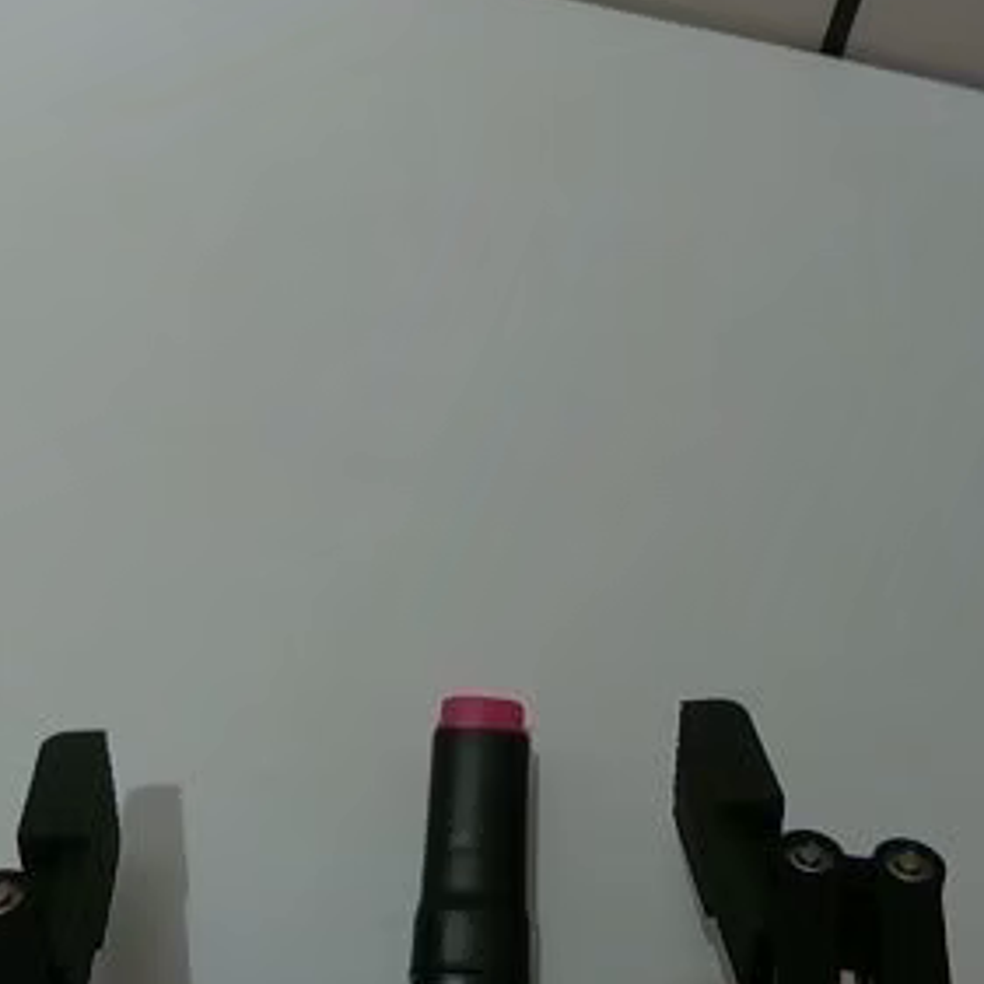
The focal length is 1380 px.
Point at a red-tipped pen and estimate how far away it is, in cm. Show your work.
Pixel: (474, 887)
Opposite edges: (421, 871), (534, 871)
Size in pixels = 534 - 421 = 113 px
Physical size ~ 1.6 cm
Distance = focal length * physical size / size in pixels = 1380 * 1.6 / 113 = 19.5 cm
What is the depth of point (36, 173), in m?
0.289
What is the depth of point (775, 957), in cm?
13.9
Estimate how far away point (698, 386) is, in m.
0.262
